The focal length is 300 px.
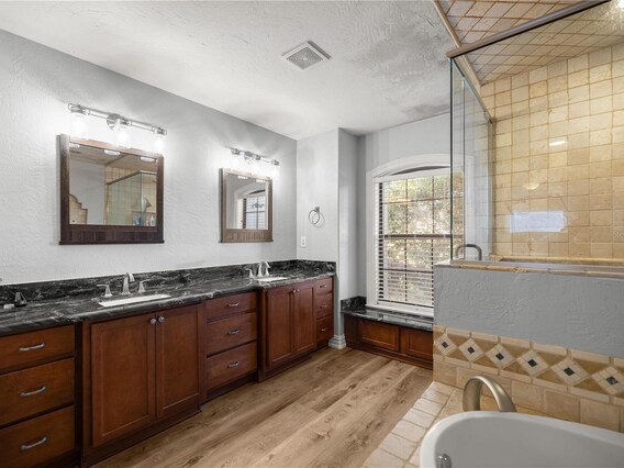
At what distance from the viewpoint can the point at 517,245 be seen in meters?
2.24

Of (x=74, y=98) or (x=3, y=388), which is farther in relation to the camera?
(x=74, y=98)

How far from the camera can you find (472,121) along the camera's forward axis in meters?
2.19

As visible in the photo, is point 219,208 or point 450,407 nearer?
point 450,407

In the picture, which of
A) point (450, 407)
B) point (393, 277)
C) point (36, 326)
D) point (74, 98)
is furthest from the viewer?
point (393, 277)

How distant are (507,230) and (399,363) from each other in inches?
69.1

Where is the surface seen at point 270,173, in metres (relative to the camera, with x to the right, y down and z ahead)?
(-0.52, -0.75, 3.64)

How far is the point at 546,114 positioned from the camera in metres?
2.17

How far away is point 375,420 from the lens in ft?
7.21

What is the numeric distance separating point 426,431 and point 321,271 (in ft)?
8.55

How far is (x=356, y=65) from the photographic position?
7.63 feet

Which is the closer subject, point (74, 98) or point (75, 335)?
point (75, 335)

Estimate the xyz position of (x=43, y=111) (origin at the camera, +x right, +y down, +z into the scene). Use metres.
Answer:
(-1.84, -0.84, 1.96)

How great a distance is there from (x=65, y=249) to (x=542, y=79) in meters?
3.59

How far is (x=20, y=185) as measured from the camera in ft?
6.10

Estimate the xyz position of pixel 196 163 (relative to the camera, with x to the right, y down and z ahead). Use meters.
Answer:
(-1.14, -0.69, 2.85)

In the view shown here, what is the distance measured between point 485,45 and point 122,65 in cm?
244

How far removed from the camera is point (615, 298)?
1.04m

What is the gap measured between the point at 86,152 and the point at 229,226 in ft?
4.51

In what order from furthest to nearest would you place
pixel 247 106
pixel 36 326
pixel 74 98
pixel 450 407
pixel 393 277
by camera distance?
pixel 393 277 → pixel 247 106 → pixel 74 98 → pixel 36 326 → pixel 450 407

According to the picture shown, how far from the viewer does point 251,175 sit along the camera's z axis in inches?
132

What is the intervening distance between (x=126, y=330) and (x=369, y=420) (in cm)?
179

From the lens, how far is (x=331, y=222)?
3656mm
